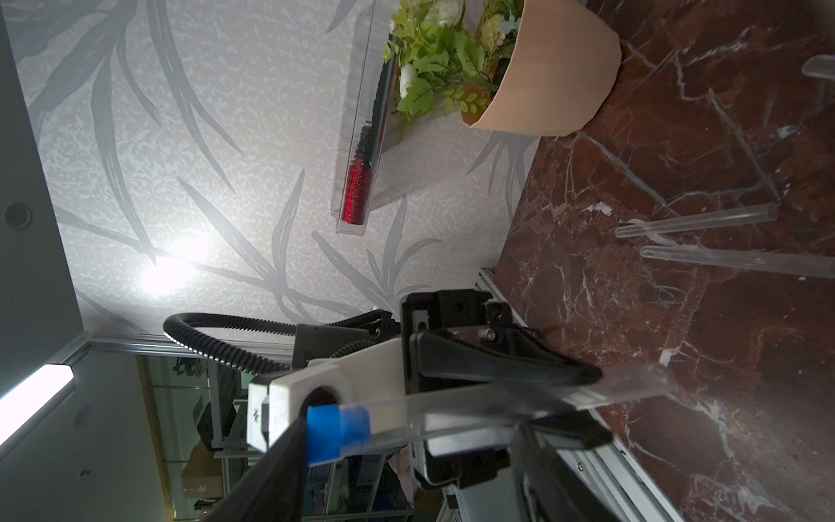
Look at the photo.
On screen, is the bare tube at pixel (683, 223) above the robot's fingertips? Yes.
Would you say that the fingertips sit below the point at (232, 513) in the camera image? No.
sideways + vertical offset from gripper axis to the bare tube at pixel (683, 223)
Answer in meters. It's 0.309 meters right and 0.023 meters down in the gripper's frame.
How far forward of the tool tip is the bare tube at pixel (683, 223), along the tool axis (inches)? About 10.1 inches, forward only.
